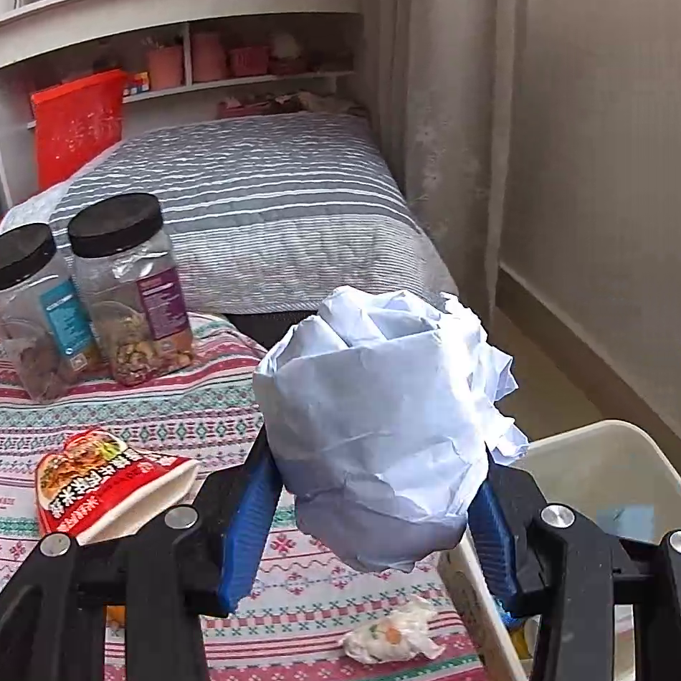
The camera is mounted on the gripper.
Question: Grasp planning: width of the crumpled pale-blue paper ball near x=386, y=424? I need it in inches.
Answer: Around 2.5 inches, I'd say.

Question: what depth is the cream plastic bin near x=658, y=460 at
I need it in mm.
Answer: Close to 336 millimeters.

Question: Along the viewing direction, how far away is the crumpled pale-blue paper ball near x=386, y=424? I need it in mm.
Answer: It's 85 millimeters away.

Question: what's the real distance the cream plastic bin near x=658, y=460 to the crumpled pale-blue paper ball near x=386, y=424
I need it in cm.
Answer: My estimate is 38.3 centimeters.

